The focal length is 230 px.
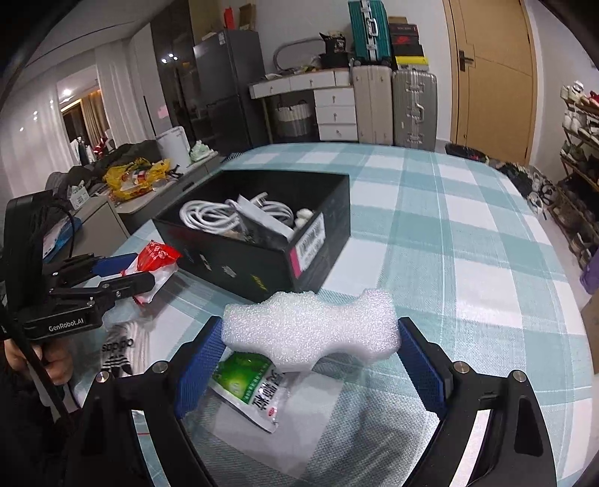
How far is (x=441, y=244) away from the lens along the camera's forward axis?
0.23m

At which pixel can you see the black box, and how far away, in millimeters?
(243,266), 165 millimeters

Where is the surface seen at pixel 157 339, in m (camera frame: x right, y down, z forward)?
(-0.148, 0.077, 0.177)

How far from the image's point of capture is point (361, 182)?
35.4cm

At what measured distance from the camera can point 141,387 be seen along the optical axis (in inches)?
2.14

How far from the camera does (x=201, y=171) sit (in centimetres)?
97.6

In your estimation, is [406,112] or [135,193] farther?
[406,112]

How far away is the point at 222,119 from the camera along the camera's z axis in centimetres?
197.1

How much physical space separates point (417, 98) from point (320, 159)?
4.809ft

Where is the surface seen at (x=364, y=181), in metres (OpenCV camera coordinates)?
(0.088, -0.128, 0.355)

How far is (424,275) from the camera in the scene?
19.9 cm

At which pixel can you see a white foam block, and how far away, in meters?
(310, 327), 0.107 meters

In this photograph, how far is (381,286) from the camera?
0.20 m

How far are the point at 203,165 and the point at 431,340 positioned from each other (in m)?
1.16

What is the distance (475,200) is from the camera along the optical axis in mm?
289

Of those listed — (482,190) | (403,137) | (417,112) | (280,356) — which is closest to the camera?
(280,356)

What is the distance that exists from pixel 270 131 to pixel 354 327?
2468 millimetres

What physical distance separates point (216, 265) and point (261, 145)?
7.811 feet

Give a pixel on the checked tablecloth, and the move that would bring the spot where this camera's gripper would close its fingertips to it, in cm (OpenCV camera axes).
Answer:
(467,243), offset (18.1, -5.5, 9.3)

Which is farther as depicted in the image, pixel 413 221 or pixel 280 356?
pixel 413 221
